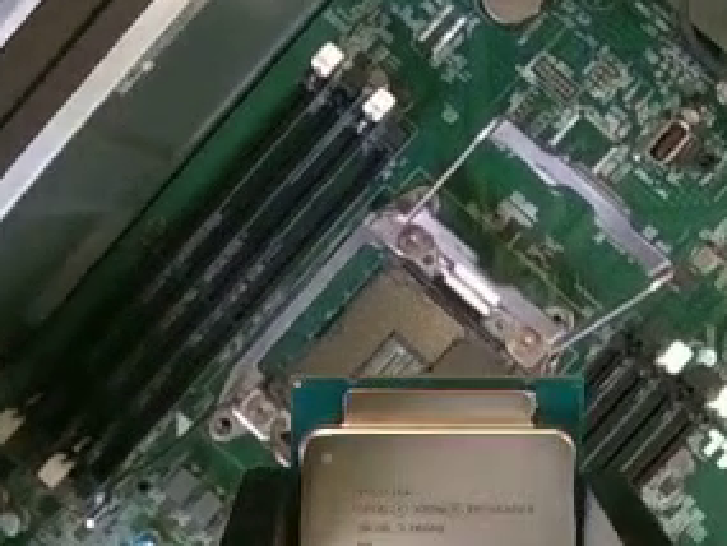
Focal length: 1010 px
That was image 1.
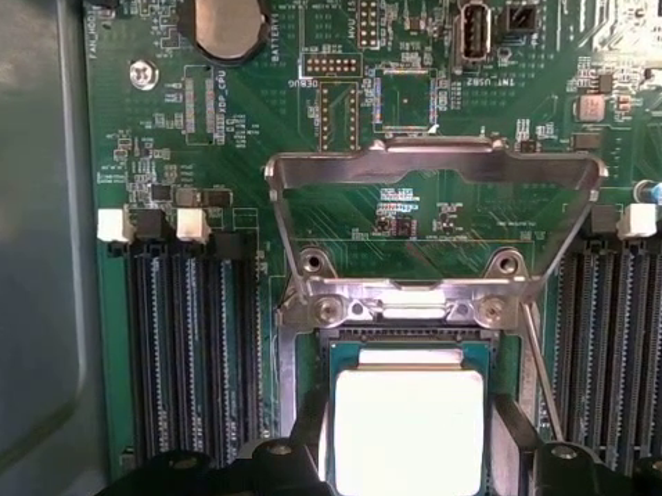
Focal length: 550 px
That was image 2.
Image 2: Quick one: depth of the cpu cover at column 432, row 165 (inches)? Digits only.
3.7
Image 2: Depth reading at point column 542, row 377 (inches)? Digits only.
6.1
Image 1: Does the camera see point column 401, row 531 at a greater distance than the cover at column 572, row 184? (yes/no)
No
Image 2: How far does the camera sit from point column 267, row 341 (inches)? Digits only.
6.3
